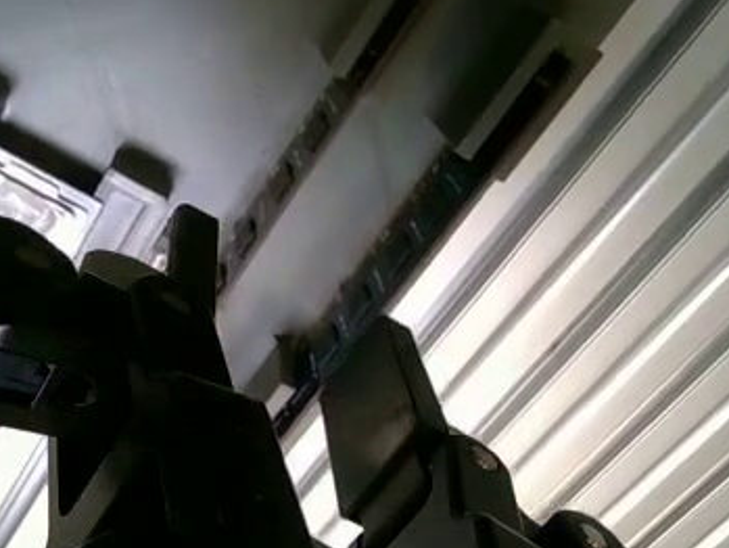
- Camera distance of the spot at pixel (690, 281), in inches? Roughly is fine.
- 10 in
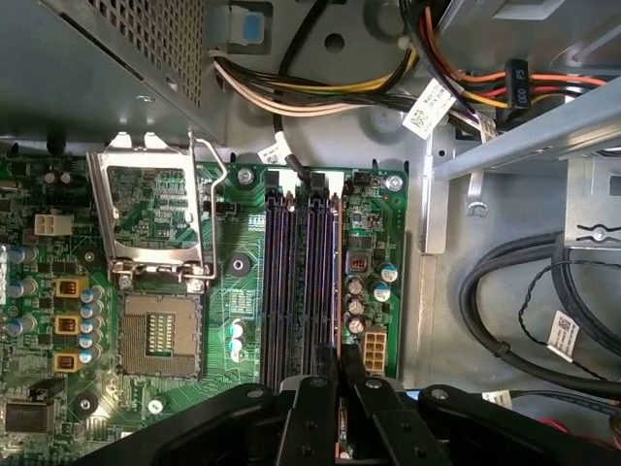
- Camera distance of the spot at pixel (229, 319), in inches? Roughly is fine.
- 8 in
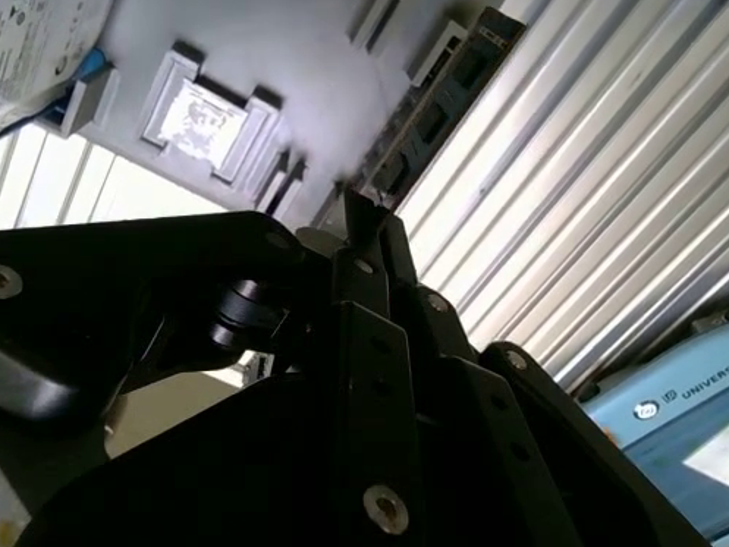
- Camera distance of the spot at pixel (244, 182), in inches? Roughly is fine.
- 13 in
